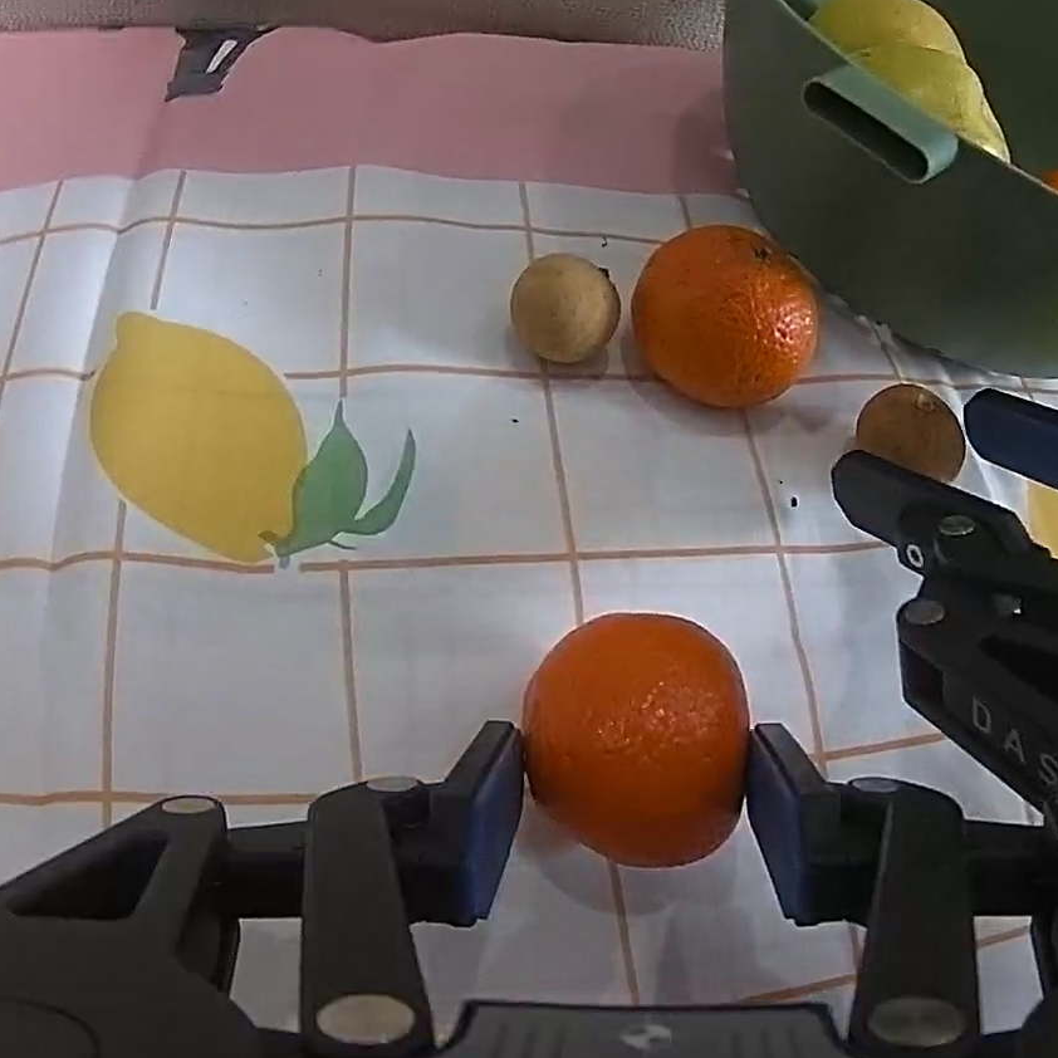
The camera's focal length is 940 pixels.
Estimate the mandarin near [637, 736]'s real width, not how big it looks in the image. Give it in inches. 1.4 inches.
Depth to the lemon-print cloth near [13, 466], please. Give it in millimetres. 172 millimetres.
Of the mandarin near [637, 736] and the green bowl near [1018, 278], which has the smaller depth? The mandarin.
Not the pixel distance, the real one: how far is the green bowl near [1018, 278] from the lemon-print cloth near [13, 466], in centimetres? 23.5 centimetres.
